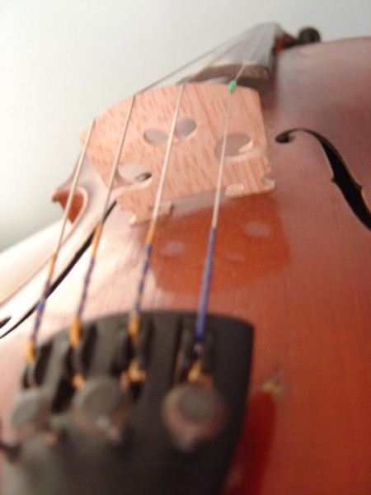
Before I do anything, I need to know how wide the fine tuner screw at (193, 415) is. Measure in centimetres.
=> Approximately 1.0 centimetres
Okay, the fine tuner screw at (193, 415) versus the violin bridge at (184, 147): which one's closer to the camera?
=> The fine tuner screw
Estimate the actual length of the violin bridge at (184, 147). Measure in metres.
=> Approximately 0.045 metres
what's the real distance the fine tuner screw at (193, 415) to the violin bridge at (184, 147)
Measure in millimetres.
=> Approximately 95 millimetres
